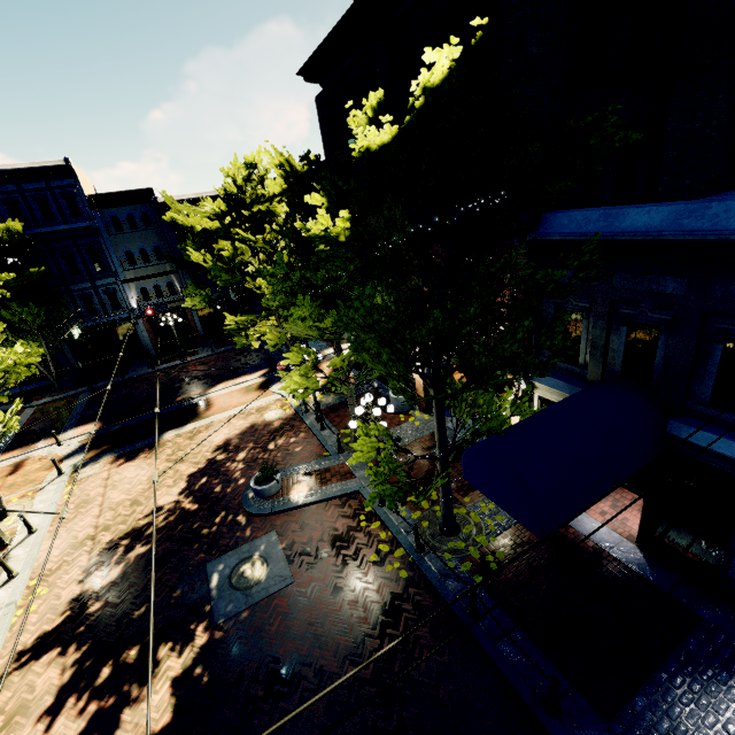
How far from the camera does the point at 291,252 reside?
11922mm

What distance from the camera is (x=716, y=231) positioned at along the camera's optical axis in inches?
219

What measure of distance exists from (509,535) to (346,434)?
7.45 meters

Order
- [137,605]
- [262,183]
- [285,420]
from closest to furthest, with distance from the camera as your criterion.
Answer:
[137,605], [262,183], [285,420]

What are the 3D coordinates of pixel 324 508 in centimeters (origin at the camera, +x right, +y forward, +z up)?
(-140, 1195, -457)

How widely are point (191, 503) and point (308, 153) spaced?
1250 centimetres

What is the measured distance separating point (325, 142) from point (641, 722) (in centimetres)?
1949

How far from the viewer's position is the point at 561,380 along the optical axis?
941cm

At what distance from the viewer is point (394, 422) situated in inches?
620

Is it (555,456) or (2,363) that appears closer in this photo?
(555,456)

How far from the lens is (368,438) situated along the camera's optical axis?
321 inches

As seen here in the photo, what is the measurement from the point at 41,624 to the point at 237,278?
12.4m

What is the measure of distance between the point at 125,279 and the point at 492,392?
3023 cm

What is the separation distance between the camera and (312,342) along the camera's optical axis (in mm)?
27562

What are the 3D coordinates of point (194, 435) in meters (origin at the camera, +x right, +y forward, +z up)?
(-8.24, 17.52, -3.26)

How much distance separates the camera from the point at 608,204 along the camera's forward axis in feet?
32.4

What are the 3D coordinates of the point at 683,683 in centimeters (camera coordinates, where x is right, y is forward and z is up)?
(562, 653, -562)

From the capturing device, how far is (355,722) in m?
6.84

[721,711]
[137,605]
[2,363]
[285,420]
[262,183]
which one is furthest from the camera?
[285,420]

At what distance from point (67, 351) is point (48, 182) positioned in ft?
38.8

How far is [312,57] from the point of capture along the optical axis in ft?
45.4

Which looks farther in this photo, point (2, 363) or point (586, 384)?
point (2, 363)

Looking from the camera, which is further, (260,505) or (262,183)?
(262,183)
